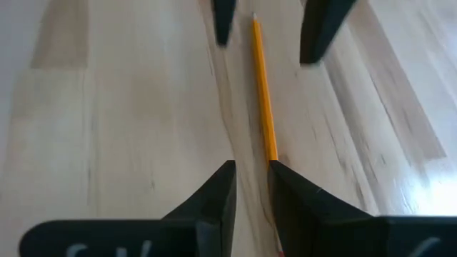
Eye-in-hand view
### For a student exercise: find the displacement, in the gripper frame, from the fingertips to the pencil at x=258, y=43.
0.8 cm to the right, 5.4 cm up and 10.1 cm forward, gripper frame.

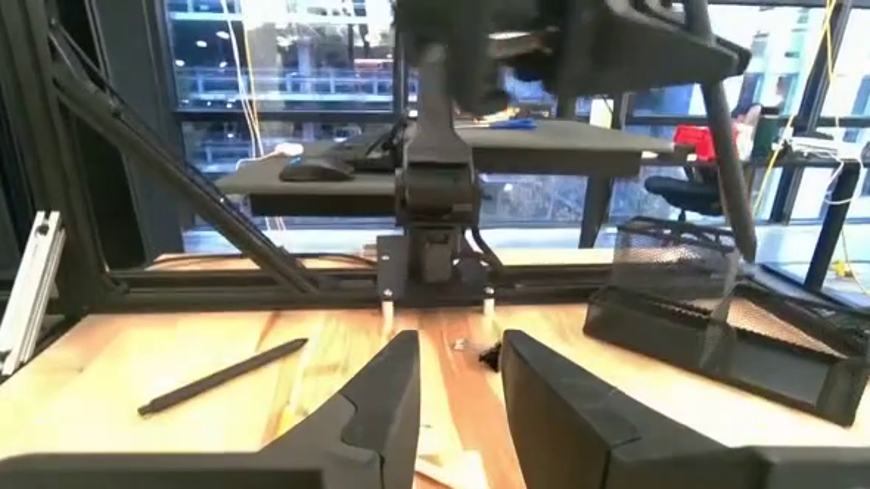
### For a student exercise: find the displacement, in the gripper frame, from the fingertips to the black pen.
17.2 cm to the left, 15.8 cm down and 21.8 cm forward, gripper frame.

